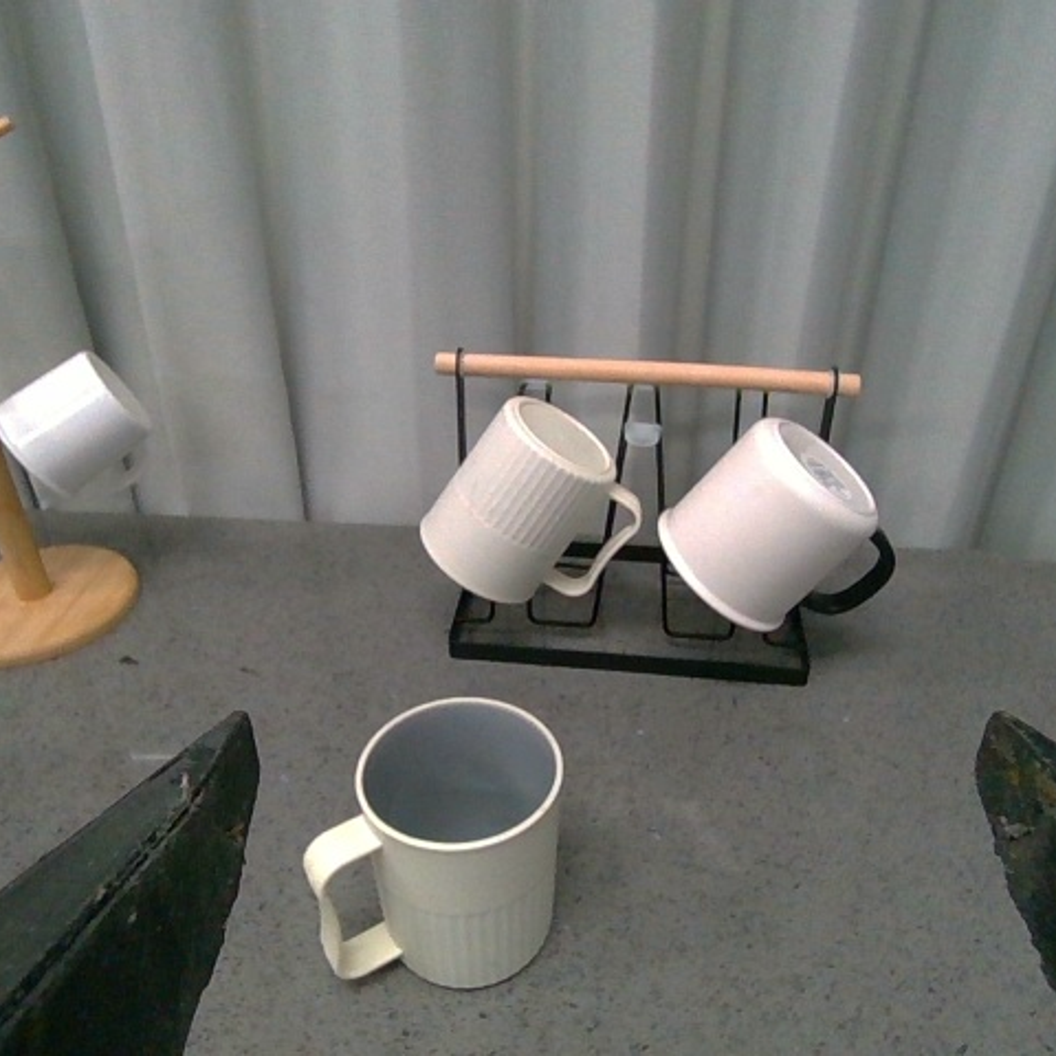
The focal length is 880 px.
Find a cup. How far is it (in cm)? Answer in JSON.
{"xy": [460, 848], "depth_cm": 31.9}
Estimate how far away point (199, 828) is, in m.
0.08
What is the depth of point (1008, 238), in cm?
56.2
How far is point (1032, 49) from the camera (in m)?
0.51
